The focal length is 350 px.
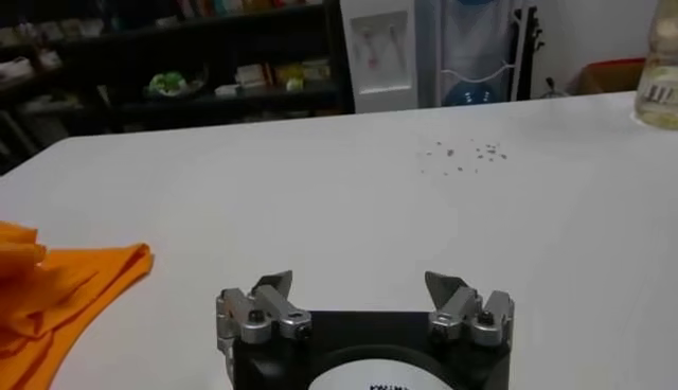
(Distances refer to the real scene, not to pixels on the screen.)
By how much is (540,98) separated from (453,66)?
0.46 metres

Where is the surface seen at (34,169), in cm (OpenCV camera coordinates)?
(-62.4, -5.5, 69.5)

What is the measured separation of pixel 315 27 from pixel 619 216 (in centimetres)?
177.3

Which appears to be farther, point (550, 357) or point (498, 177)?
point (498, 177)

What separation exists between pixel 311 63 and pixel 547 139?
5.129ft

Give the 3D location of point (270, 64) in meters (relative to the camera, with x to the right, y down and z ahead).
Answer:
(-0.405, -0.740, 1.937)

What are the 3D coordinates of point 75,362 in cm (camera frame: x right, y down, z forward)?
(-24.8, 15.4, 31.8)

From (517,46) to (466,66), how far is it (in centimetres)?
30.2

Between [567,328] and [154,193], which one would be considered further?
[154,193]

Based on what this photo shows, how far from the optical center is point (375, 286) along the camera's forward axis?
332 mm

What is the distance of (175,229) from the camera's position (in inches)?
18.02

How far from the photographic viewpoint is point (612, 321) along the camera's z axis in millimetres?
269

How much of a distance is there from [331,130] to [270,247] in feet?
0.92

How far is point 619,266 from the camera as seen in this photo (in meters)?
0.31

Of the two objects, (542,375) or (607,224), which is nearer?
(542,375)

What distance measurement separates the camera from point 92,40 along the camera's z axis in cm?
179.9

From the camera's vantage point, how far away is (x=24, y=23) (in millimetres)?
1638

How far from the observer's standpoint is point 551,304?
0.946 ft

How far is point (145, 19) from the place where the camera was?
76.53 inches

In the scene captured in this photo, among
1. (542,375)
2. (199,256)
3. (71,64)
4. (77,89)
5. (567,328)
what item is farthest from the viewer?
(77,89)

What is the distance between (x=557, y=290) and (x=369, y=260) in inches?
6.74

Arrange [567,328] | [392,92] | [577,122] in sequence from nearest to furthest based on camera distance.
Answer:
[567,328], [577,122], [392,92]

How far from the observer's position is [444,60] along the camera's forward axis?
72.05 inches
